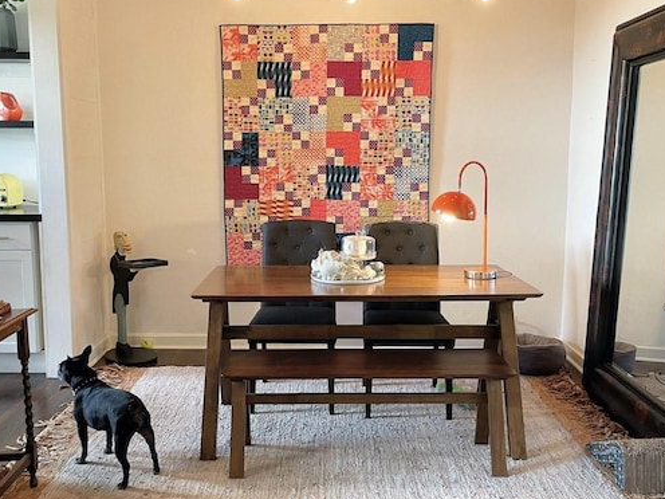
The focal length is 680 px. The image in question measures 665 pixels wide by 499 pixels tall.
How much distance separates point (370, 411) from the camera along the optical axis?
3.48 metres

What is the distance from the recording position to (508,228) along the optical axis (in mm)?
4475

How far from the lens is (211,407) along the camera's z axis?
2.95 m

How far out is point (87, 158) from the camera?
162 inches

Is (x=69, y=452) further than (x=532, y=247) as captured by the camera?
No

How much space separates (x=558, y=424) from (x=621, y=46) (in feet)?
6.34

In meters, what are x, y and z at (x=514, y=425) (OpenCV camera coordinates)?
(0.78, 0.76, 2.97)

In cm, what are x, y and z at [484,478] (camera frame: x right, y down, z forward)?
(62, 93, 280)

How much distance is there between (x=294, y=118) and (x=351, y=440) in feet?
6.98

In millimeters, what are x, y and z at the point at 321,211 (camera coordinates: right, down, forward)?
(-76, -252, 4441)

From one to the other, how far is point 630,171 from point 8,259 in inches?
135

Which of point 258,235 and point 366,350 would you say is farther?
point 258,235

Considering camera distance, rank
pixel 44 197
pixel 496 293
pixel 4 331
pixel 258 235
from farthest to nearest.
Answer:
1. pixel 258 235
2. pixel 44 197
3. pixel 496 293
4. pixel 4 331

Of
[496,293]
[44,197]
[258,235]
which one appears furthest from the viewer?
[258,235]

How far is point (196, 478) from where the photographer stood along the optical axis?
9.08ft

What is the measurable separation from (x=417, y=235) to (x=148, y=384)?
1.75 metres

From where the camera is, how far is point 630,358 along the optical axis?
333cm

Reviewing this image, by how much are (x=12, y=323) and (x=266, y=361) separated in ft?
3.33

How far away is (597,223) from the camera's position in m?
3.72

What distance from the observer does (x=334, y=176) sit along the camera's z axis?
4.40 meters

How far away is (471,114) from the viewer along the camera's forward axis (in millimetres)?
4379

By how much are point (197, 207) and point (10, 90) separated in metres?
1.41

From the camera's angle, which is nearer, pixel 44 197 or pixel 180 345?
pixel 44 197
